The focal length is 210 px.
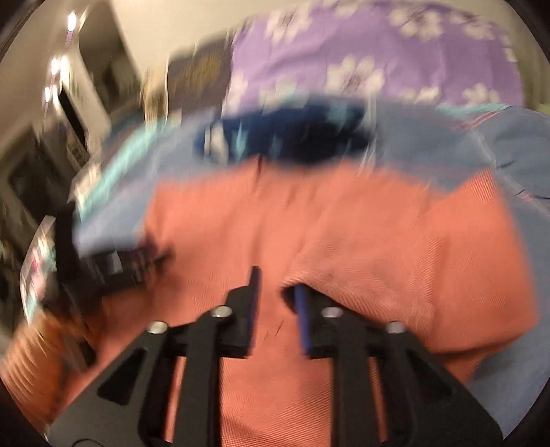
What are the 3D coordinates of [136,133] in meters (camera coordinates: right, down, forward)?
(-0.606, -0.368, 0.722)

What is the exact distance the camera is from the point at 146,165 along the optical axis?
574 millimetres

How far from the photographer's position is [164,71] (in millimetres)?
1001

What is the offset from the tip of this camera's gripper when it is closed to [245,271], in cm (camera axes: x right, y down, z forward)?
(-2.8, 1.1, 5.0)

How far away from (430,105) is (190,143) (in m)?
0.75

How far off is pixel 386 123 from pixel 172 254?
47.6cm

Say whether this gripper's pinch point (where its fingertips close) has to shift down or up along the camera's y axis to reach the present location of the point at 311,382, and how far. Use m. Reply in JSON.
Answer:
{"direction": "down", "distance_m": 0.068}

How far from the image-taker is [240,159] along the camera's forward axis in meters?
0.36

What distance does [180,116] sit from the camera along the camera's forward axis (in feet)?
3.49

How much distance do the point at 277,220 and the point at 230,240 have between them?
0.05m

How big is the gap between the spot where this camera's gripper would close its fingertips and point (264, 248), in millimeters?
64

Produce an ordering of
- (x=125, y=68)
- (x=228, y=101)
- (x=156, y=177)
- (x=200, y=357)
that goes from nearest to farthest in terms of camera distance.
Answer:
(x=200, y=357)
(x=156, y=177)
(x=228, y=101)
(x=125, y=68)

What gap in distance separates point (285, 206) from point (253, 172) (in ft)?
0.26

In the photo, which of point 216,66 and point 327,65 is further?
point 216,66

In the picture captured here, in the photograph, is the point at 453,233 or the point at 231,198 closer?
the point at 453,233

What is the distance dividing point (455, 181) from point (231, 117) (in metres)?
0.38

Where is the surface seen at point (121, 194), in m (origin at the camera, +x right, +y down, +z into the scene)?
(-0.468, -0.071, 0.513)

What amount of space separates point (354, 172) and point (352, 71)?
0.71m

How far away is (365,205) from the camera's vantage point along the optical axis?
0.617 feet

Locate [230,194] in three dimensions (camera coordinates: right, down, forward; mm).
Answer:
(-57, -29, 259)

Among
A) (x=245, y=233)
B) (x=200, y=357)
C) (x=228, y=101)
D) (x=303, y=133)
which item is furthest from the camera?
(x=228, y=101)

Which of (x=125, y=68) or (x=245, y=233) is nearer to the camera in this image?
(x=245, y=233)

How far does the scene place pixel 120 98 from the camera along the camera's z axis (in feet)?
8.66

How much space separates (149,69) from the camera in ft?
3.70

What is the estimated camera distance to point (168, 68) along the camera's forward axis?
977 millimetres

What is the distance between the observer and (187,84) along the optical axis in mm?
983

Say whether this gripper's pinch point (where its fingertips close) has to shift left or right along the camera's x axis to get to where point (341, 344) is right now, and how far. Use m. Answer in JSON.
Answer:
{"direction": "right", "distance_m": 0.021}
